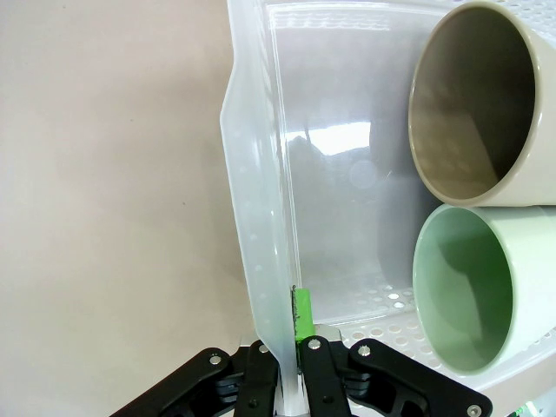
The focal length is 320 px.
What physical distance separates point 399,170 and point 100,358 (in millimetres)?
250

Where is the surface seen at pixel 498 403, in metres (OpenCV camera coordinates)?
(0.257, 0.222, 0.251)

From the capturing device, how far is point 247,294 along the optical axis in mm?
184

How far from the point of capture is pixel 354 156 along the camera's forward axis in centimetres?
16.1

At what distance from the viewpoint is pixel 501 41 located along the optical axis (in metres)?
0.101

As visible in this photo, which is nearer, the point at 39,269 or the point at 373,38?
the point at 373,38

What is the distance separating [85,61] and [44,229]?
0.109 meters

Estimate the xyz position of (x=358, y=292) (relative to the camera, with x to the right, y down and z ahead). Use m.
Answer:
(0.050, 0.049, 0.186)

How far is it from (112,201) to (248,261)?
4.53 inches

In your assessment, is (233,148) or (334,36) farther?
(334,36)

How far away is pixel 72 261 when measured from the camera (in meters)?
0.174

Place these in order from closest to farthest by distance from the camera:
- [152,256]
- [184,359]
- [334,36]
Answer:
[334,36]
[152,256]
[184,359]

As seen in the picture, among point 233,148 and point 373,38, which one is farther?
point 373,38

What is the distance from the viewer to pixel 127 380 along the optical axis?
207 mm

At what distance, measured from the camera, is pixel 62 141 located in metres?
0.149

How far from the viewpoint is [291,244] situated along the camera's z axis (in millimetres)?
176

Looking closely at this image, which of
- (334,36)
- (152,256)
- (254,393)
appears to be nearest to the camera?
(254,393)

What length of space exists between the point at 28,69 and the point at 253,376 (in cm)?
20.4

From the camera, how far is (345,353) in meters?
0.098

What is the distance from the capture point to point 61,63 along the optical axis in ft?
0.442

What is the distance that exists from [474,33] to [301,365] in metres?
0.156

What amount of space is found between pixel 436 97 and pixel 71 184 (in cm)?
20.9

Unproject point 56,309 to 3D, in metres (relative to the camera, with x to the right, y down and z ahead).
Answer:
(-0.165, 0.072, 0.186)
